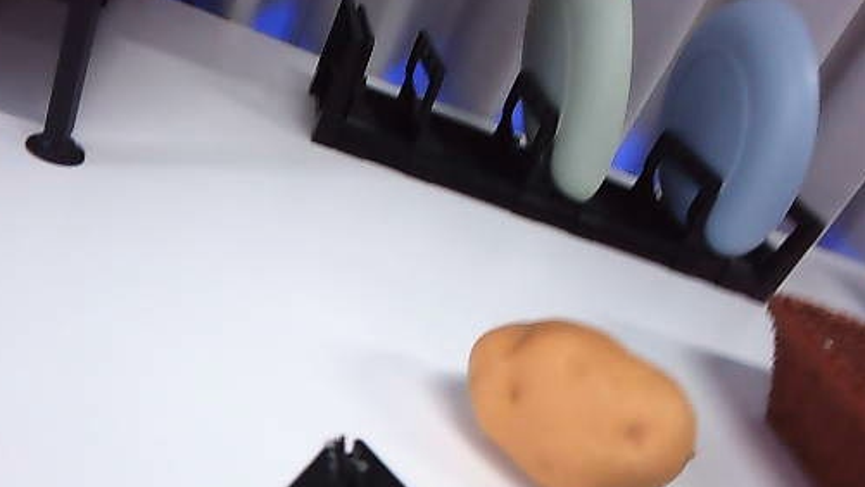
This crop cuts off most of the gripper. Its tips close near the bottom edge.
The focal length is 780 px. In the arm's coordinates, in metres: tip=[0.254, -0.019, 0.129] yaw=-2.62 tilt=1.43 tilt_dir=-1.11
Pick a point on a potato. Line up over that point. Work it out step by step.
Potato: at (587, 418)
Where the gripper would land: below the image
Offset right in the image ≈ 0.117 m
Offset up in the image ≈ 0.132 m
Image right, in the arm's axes = (cos(yaw), sin(yaw)) = (cos(-2.62), sin(-2.62)) = (-0.867, -0.498)
Image up, in the arm's axes = (-sin(yaw), cos(yaw)) = (0.498, -0.867)
Move = offset right · image right + offset up · image up = 0.117 · (-0.867, -0.498) + 0.132 · (0.498, -0.867) = (-0.036, -0.173) m
New position = tip + move = (0.254, -0.019) + (-0.036, -0.173) = (0.218, -0.192) m
Length of the move = √((-0.036)² + (-0.173)²) = 0.177 m
Lined up already (within 0.02 m)? 0.177 ≥ 0.02, so no
